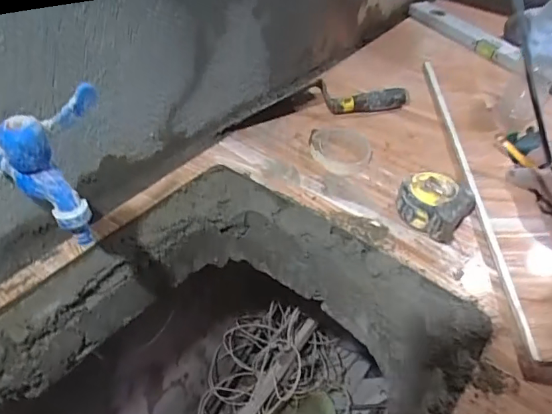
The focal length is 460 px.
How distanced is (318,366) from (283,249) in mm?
897

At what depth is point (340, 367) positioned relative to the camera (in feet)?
4.616

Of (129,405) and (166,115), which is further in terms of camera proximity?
(129,405)

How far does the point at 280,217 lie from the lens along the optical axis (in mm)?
599

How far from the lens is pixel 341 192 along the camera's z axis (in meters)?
0.631

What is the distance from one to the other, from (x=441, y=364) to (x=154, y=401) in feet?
2.643

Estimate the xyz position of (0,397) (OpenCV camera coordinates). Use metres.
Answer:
(-0.286, 0.198, 0.473)

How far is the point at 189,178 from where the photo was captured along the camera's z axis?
0.639 m

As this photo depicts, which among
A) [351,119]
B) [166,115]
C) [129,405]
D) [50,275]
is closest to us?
[50,275]

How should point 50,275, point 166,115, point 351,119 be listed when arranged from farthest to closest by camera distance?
point 351,119 → point 166,115 → point 50,275

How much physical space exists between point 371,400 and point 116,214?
3.786ft

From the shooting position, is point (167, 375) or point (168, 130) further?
point (167, 375)

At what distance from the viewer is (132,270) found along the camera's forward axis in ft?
1.844

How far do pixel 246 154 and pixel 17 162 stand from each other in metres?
0.386

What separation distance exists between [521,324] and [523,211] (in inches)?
7.19

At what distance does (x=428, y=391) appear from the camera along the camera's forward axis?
1.431 ft

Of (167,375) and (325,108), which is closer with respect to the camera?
(325,108)

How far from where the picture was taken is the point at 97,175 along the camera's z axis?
563mm

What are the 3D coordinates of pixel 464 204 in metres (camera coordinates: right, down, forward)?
(0.229, -0.004, 0.564)

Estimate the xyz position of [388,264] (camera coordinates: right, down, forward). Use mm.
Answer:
(132, 67, 543)

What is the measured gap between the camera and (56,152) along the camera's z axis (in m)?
0.514

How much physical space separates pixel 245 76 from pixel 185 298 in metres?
0.653

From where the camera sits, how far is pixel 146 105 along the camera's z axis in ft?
1.895
